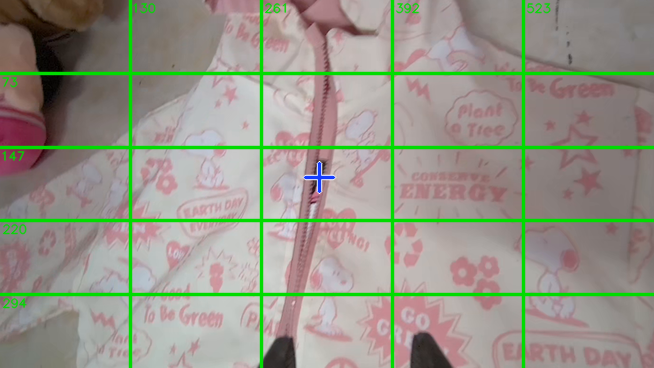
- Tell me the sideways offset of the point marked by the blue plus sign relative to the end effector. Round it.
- Taken left-right from the claw, the point marked by the blue plus sign is located 3 centimeters left.
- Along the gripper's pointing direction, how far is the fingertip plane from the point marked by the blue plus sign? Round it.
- The remaining forward travel before the fingers are even with the point marked by the blue plus sign is 18 centimeters.
